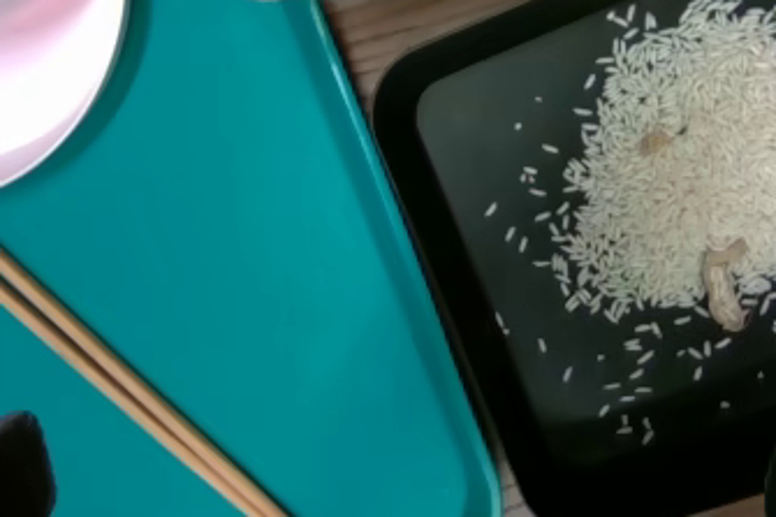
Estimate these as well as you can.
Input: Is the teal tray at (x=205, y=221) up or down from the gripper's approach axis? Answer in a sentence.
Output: The gripper should go down.
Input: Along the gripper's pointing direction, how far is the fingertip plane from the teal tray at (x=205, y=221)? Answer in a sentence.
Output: That'd be 21.2 cm.
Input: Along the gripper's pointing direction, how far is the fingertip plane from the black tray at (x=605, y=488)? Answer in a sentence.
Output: That'd be 14.7 cm.
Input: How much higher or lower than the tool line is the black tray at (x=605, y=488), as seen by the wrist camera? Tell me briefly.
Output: 16.2 cm down in the wrist view.
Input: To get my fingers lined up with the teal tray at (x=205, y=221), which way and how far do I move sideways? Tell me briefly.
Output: From here, 8.7 cm left.
